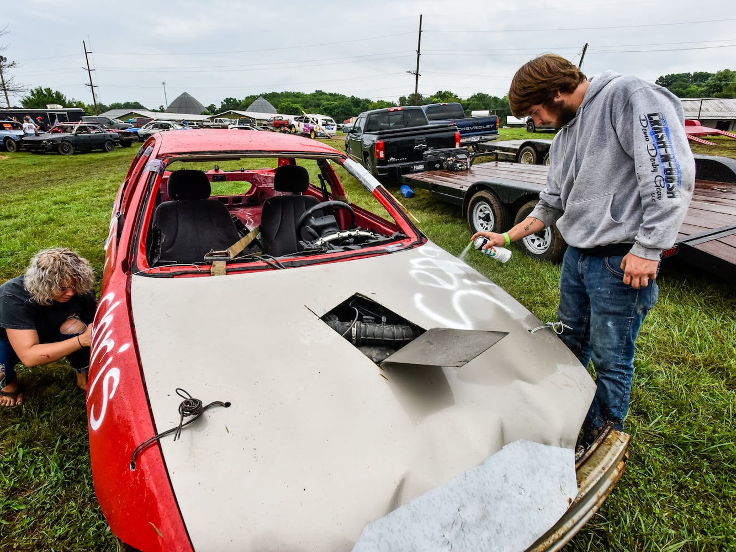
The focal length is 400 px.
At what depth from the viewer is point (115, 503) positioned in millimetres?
1134

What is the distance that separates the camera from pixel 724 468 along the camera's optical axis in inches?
80.4

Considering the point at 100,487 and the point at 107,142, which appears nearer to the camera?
the point at 100,487

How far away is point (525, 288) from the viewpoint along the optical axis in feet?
12.3

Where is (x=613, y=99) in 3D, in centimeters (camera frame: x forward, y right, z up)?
(155, 93, 67)

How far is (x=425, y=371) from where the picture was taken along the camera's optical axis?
1.50m

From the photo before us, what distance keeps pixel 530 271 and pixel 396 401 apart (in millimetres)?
3150

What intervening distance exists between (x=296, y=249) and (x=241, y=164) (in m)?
13.4

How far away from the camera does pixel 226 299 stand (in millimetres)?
1730

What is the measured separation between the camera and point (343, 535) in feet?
3.36

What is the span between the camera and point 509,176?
545cm

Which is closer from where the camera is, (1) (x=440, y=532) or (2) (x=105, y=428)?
(1) (x=440, y=532)

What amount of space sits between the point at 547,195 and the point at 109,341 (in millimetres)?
2124

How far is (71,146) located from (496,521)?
22206mm

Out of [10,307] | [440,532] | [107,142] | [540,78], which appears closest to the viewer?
[440,532]

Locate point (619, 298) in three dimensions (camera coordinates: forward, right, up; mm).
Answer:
(1709, 1047, -93)

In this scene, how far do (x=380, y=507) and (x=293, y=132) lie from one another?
30.6 meters

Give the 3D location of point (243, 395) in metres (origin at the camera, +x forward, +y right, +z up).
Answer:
(1.31, -0.41, -0.39)

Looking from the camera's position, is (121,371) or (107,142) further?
(107,142)

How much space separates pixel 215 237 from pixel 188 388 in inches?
61.0

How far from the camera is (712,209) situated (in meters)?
4.01

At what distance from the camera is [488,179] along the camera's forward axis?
16.1ft

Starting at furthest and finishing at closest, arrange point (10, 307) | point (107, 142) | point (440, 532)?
point (107, 142) > point (10, 307) > point (440, 532)
